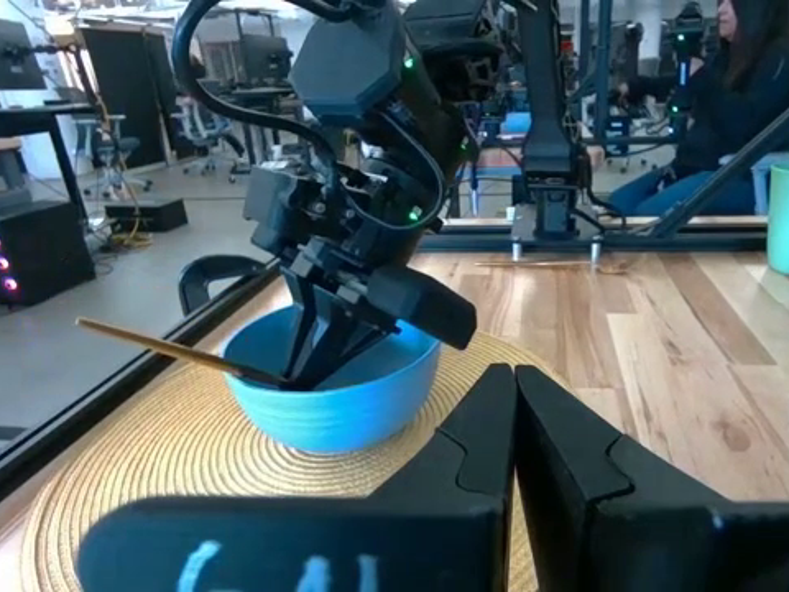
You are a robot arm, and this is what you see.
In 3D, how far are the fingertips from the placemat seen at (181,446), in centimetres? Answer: About 36.9 cm.
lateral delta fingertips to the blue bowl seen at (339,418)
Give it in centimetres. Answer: Left: 9.4 cm.
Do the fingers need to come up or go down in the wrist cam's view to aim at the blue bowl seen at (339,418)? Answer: Down.
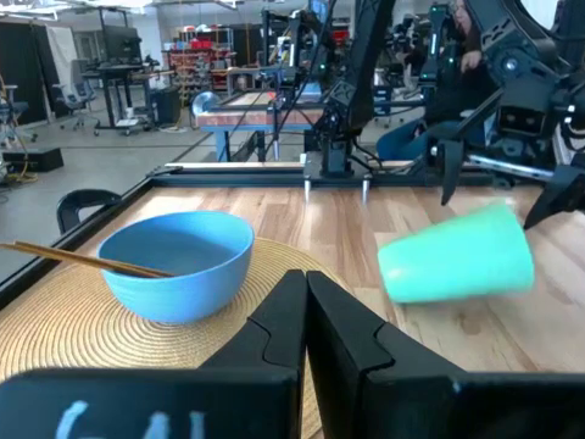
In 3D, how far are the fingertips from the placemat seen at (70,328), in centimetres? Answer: About 36.5 cm.
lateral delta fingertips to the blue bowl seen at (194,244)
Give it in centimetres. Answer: Left: 10.7 cm.
